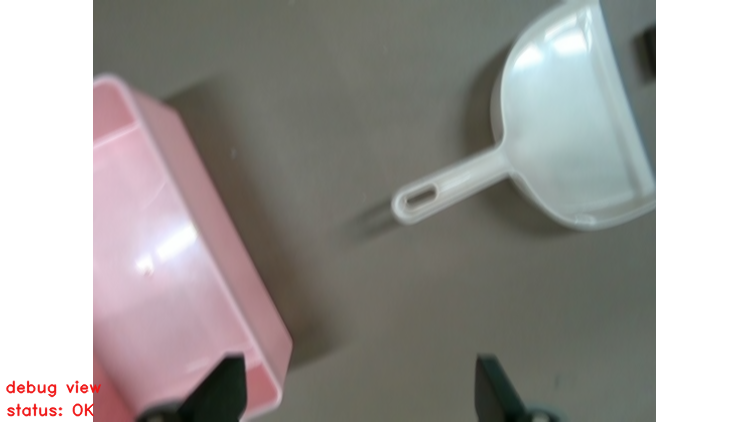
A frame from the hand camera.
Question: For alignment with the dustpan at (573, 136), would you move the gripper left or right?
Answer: right

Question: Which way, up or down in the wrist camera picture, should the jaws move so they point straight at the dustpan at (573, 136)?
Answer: up

